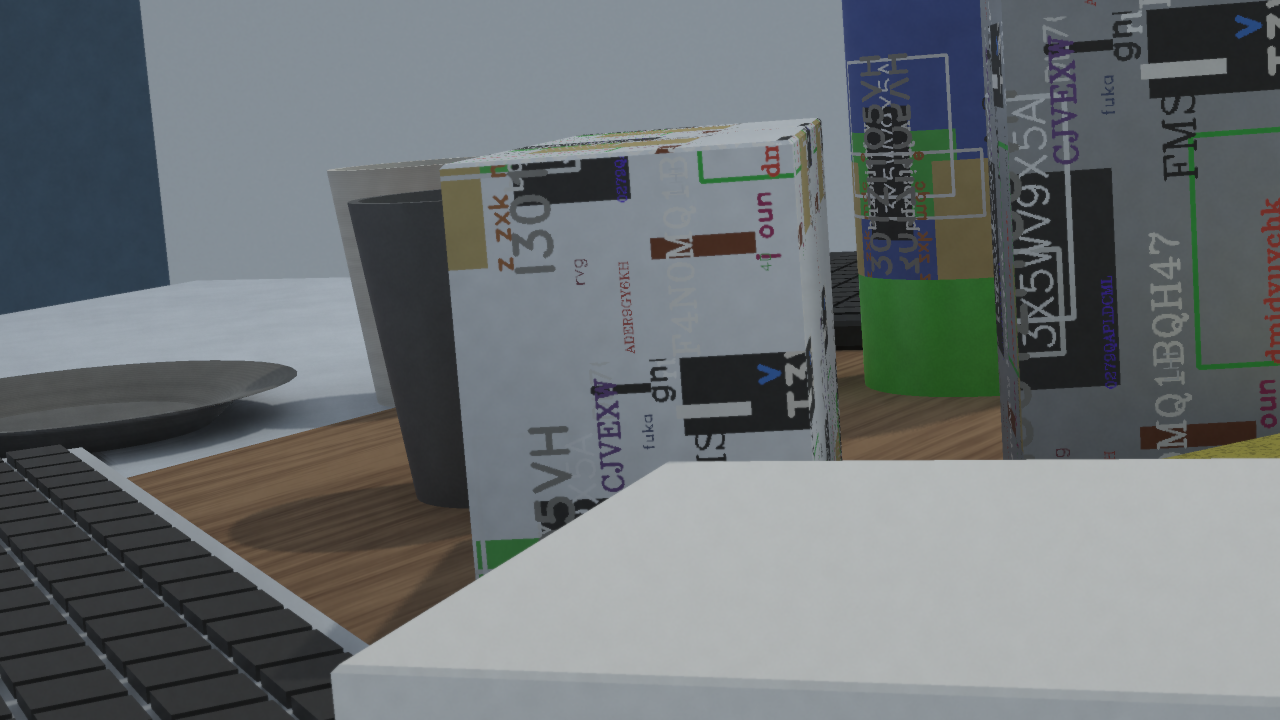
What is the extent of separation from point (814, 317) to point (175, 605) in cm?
14.2

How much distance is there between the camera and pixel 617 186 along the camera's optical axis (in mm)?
357

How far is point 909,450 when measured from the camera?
58.1 cm

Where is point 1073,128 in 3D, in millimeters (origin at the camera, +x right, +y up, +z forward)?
(97, 52, 443)

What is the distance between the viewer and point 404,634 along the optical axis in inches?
9.45

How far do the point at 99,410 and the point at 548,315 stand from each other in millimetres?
445

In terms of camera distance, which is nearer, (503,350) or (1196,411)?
(503,350)

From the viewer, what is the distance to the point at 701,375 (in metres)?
0.36

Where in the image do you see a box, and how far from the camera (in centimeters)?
[636,315], 36.0 centimeters

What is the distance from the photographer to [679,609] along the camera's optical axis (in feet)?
0.79

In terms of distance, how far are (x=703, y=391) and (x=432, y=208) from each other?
0.594 feet

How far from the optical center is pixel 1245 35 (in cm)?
43.7

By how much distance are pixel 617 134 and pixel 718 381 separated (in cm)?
15.0

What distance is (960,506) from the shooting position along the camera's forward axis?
28.7 centimetres

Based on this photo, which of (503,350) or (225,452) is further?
(225,452)

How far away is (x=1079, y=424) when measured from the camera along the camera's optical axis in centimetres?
45.3

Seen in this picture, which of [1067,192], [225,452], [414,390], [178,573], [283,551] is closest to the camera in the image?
[178,573]

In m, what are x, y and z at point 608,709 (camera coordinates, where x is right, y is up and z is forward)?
(-0.003, -0.038, 0.217)
